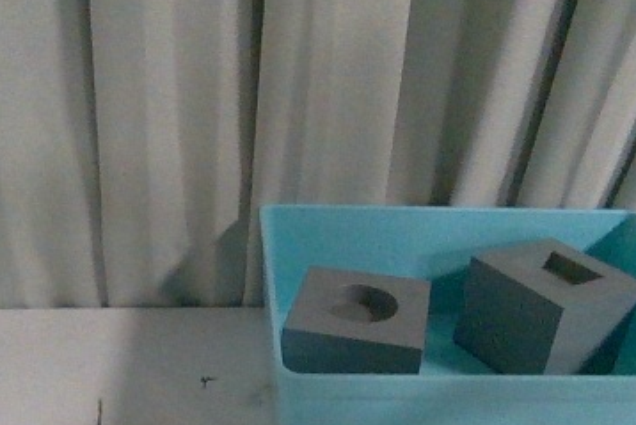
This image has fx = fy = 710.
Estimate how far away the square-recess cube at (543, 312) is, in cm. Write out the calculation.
True size ≈ 12.1 cm
Edges: (466, 282), (620, 342)
Apparent size = √((620 − 466)² + (342 − 282)²) = 165 px
Depth = focal length × true size / apparent size = 710 × 12.1 / 165 = 52.1 cm
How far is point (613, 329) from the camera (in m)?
0.523
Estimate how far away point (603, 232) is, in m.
0.589
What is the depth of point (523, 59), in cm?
52.5
